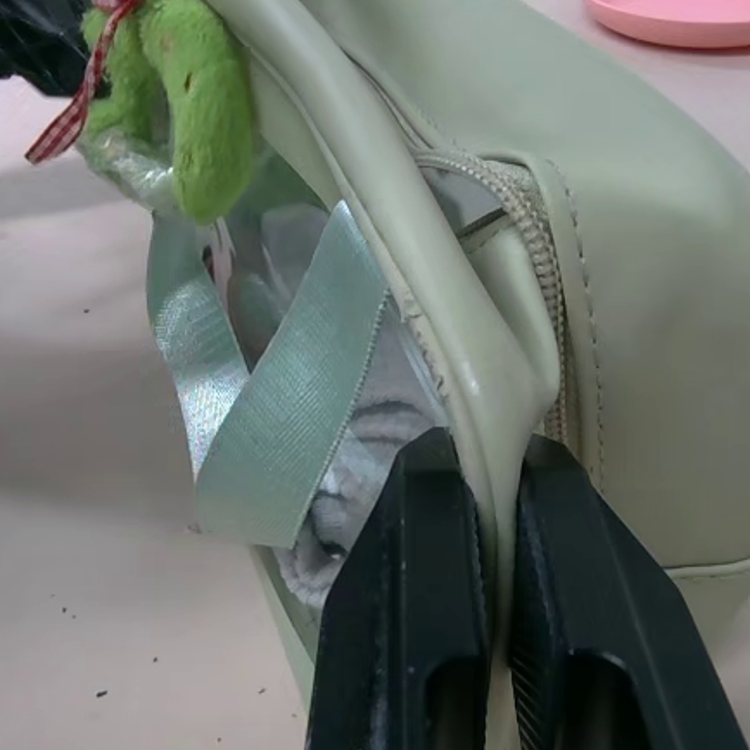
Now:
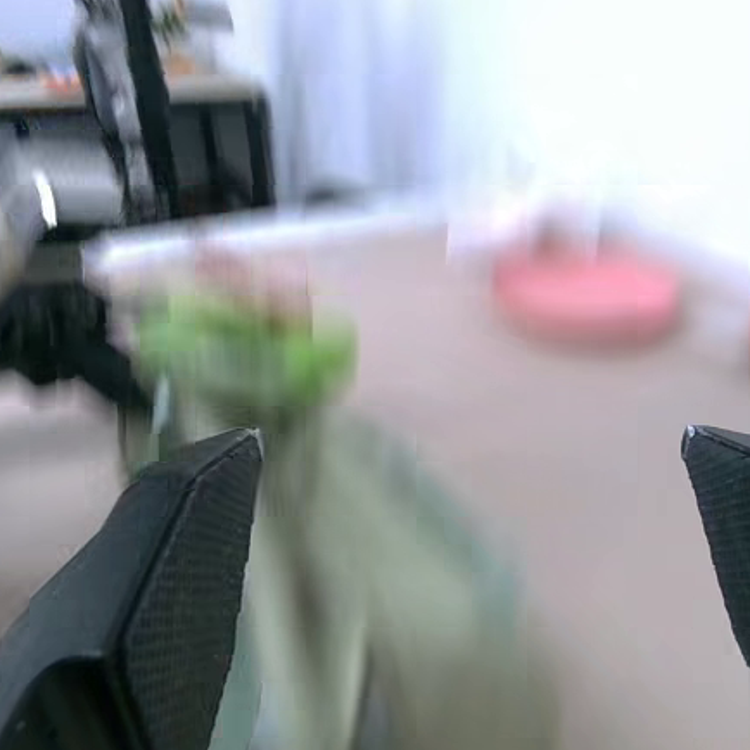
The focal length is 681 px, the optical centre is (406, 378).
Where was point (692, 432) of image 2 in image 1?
on the gripper
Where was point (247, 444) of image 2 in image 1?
on the gripper
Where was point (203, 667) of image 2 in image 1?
on the gripper
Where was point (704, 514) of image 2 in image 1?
on the gripper
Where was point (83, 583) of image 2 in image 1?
on the gripper
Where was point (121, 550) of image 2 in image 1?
on the gripper
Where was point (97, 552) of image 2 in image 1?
on the gripper
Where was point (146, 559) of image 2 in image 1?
on the gripper
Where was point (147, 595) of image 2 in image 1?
on the gripper
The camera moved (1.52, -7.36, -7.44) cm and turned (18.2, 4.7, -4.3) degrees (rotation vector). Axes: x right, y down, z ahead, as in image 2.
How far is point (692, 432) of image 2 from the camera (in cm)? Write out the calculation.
Same point in image 1: it moves with the camera, so can't triangulate
Depth by eye ~ 10.6 cm
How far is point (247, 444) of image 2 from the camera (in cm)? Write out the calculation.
Same point in image 1: it moves with the camera, so can't triangulate
Depth by eye ~ 10.3 cm
